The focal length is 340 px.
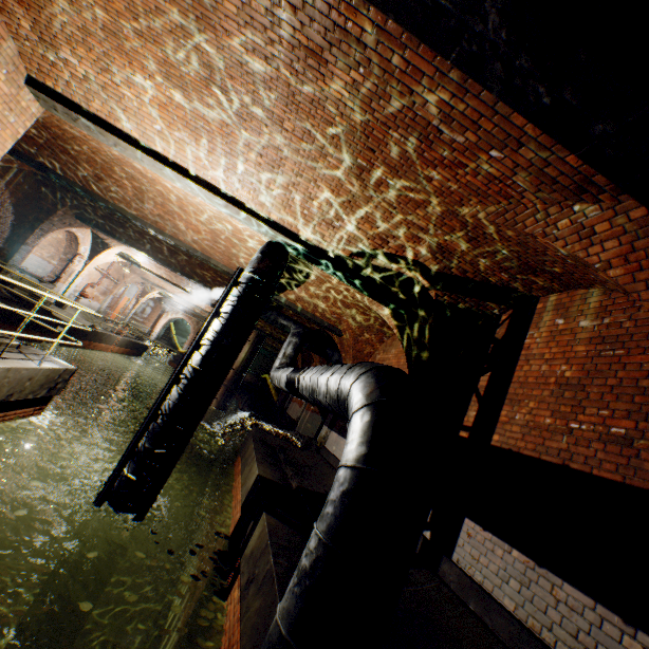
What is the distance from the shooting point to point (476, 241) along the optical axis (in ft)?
16.1

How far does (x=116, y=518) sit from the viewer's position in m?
5.53

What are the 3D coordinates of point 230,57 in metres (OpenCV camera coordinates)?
(-1.10, -3.14, 3.95)

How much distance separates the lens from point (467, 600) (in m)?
3.89

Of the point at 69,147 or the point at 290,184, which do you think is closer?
the point at 290,184

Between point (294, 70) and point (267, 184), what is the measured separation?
7.57ft

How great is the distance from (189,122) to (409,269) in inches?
173

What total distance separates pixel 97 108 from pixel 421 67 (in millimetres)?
5915

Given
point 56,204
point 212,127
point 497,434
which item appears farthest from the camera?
point 56,204

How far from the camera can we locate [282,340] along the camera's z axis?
2138cm

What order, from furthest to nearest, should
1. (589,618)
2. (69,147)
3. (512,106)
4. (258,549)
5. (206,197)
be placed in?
(69,147)
(206,197)
(258,549)
(589,618)
(512,106)

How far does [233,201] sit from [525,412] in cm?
605

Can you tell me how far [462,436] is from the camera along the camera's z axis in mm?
5468

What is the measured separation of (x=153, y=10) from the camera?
3853 mm

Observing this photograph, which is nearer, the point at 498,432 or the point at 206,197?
the point at 498,432

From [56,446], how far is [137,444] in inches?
574

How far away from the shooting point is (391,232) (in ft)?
18.4

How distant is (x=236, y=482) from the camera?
9321 millimetres

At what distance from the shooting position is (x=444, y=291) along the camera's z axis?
6.07 meters

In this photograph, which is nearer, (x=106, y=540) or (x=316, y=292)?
(x=106, y=540)

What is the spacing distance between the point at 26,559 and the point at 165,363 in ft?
93.0

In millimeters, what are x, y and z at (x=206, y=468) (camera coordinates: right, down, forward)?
(-7243, 8864, 21077)

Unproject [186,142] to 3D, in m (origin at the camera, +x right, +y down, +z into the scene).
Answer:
(-2.35, -3.11, 5.76)
